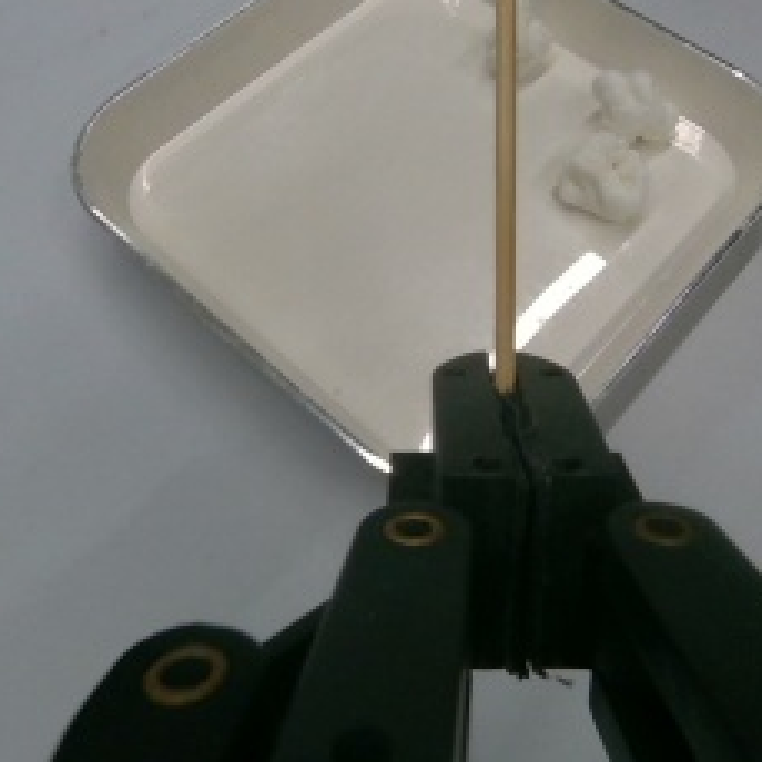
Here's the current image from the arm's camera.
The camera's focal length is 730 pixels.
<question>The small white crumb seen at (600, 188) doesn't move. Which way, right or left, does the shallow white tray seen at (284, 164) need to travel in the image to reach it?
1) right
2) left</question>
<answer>1</answer>
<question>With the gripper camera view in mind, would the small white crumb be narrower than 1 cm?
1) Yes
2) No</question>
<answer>2</answer>
